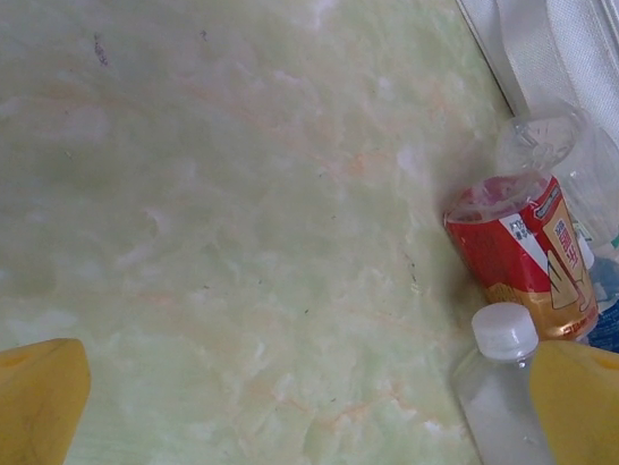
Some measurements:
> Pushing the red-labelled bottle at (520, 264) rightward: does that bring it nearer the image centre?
no
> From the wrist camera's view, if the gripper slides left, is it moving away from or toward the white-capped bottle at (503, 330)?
away from
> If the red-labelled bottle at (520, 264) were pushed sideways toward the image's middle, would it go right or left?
left
